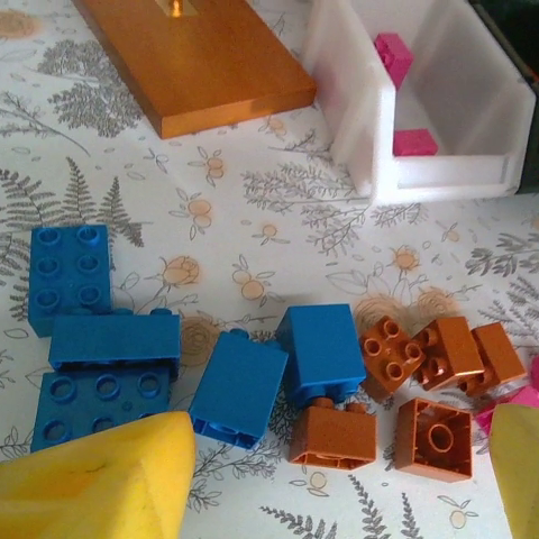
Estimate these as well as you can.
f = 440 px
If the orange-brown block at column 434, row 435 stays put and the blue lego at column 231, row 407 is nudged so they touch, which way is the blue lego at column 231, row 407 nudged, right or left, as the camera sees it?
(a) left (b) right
b
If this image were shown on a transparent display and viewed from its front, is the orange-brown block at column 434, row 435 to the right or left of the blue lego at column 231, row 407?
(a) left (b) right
b
